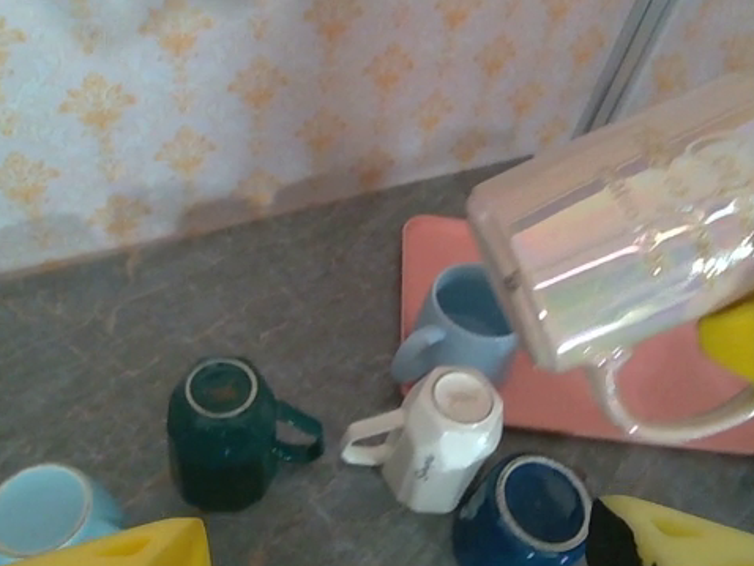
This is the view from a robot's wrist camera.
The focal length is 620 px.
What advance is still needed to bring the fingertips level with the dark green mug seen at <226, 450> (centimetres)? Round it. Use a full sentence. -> The approach depth from the fingertips to the dark green mug seen at <226, 450> is about 26 cm.
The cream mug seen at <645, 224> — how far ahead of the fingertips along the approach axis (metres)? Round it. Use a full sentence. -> The remaining forward travel before the fingers are even with the cream mug seen at <645, 224> is 0.14 m.
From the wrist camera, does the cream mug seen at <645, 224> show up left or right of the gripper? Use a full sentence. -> Horizontally, the cream mug seen at <645, 224> is offset from the gripper to the right.
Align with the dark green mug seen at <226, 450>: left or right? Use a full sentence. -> To reach the dark green mug seen at <226, 450>, the hand has to go left.
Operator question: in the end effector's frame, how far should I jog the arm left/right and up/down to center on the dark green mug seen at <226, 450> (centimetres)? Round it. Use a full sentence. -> The in-plane displacement from the gripper axis to the dark green mug seen at <226, 450> amounts to 11 cm left and 20 cm down.
